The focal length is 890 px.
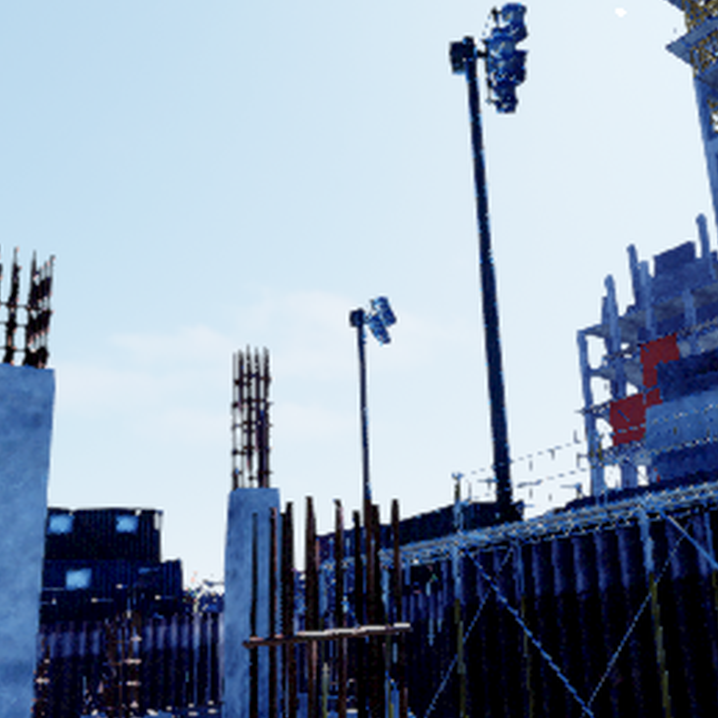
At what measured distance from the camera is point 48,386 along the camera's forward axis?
851 centimetres

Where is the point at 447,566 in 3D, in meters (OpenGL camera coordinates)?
(1.86, -4.03, -17.27)

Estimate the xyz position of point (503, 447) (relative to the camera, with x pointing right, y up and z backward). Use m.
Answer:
(3.00, -1.77, -17.55)

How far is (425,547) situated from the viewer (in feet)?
54.4

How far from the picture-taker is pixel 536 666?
15095 millimetres

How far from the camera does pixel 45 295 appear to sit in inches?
352

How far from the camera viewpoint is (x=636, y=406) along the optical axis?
69.9m

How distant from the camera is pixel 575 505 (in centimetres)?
1648

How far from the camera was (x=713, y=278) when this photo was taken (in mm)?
72307

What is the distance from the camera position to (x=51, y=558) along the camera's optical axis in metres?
42.5

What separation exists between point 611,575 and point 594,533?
0.74 meters

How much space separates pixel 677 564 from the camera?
1278 cm

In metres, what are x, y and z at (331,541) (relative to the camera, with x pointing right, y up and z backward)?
(-1.15, -11.84, -59.43)
